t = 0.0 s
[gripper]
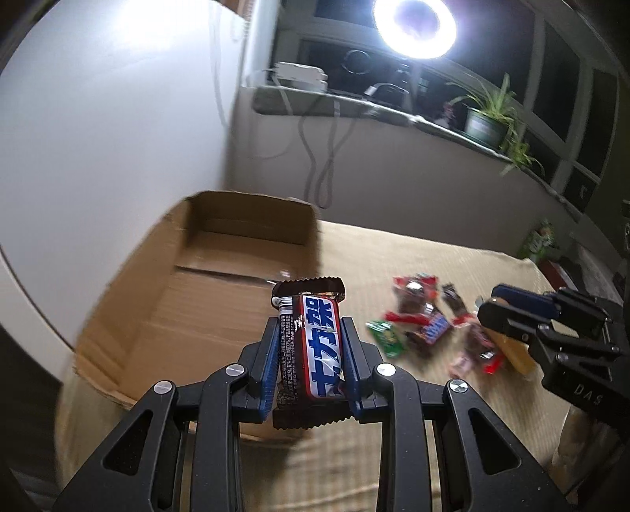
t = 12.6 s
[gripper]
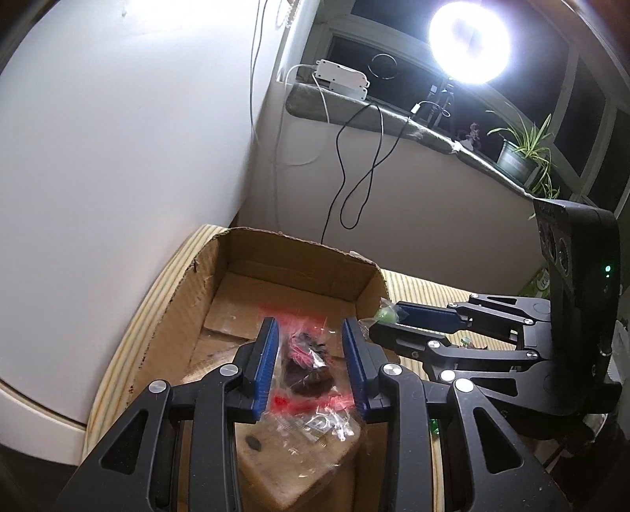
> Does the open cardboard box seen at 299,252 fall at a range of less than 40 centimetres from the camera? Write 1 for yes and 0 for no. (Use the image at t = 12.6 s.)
1
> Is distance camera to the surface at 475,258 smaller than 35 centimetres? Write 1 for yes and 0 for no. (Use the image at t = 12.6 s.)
0
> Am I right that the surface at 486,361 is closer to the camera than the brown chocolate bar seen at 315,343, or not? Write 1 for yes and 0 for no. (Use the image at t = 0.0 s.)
0
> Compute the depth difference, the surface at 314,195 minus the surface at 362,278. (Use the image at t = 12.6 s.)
It's 36.3 centimetres deeper.
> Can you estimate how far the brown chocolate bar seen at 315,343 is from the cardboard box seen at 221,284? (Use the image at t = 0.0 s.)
I get 17.5 centimetres.
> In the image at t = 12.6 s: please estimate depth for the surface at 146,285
About 22.2 centimetres.
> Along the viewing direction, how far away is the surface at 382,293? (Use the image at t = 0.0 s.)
That's 28.2 centimetres.
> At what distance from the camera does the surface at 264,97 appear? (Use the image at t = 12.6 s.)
Depth: 43.8 centimetres.
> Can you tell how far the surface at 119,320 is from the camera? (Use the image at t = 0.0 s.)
I'd say 15.1 centimetres.
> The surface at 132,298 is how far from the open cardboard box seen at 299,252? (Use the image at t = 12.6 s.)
Just about 18.3 centimetres.
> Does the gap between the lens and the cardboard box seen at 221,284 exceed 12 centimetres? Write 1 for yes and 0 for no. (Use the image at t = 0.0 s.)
1
